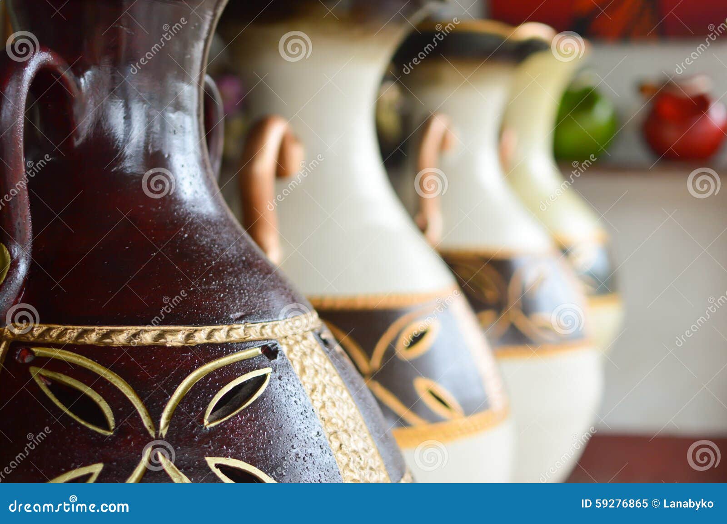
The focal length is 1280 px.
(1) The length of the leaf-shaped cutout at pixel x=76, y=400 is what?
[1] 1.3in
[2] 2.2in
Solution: [2] 2.2in
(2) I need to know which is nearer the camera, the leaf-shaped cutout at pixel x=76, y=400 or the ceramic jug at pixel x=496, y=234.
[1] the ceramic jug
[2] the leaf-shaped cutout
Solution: [2] the leaf-shaped cutout
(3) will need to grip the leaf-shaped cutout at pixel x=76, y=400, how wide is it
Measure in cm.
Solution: 1.9cm.
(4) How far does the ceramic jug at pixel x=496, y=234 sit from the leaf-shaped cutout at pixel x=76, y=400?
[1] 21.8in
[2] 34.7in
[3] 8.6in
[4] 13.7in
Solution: [1] 21.8in
